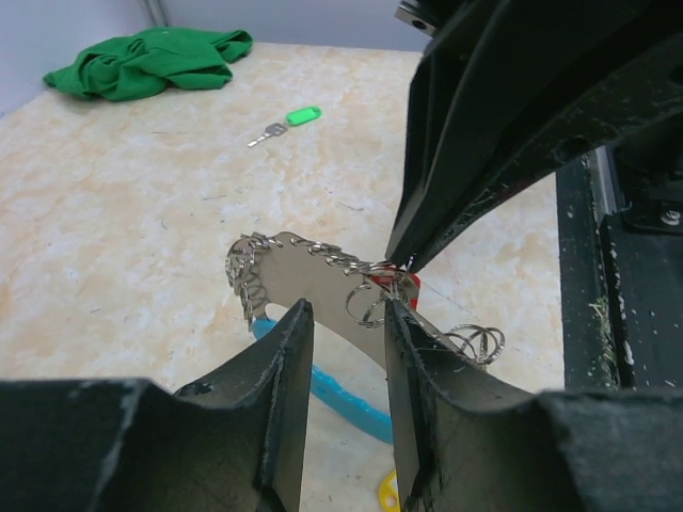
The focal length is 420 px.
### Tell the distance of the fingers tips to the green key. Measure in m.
0.411 m

